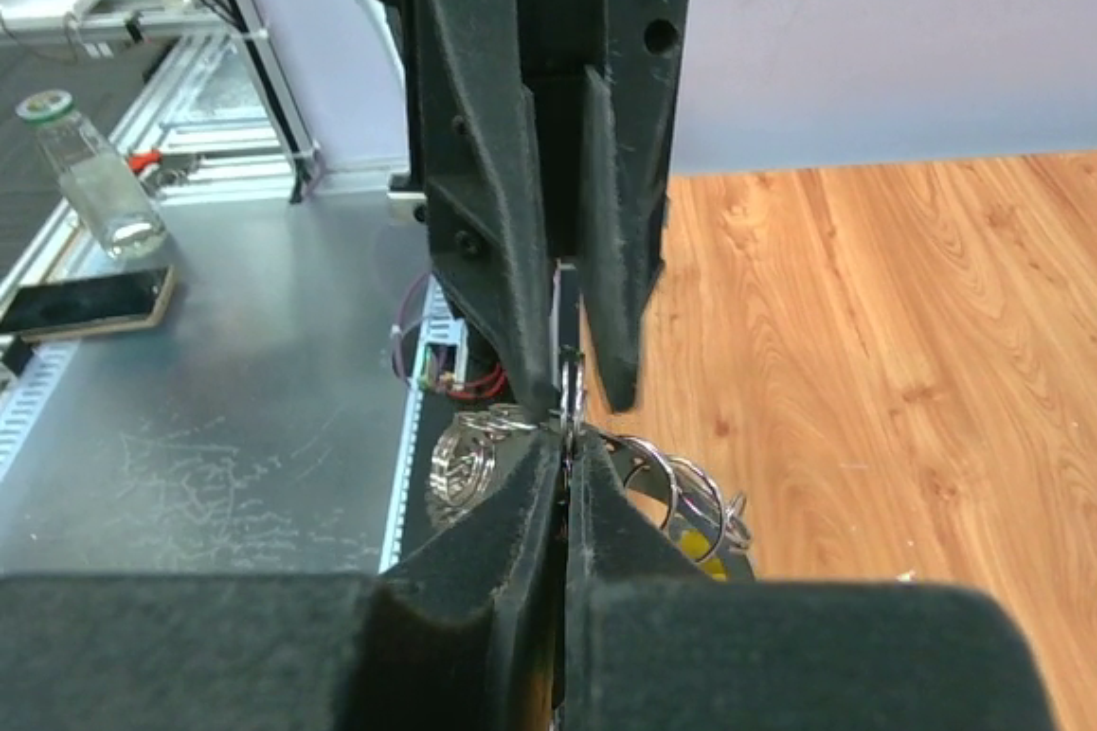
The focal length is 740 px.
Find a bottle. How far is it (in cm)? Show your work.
Pixel: (99, 182)
Edge pixels: (62, 193), (120, 154)
Span in the image = √((120 - 62)² + (193 - 154)²) = 70 px
Real span ≈ 6.8 cm
Distance = focal length × real span / span in the image = 740 × 6.8 / 70 = 71.9 cm
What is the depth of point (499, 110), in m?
0.150
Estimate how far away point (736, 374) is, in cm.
63.8
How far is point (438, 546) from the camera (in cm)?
8.9
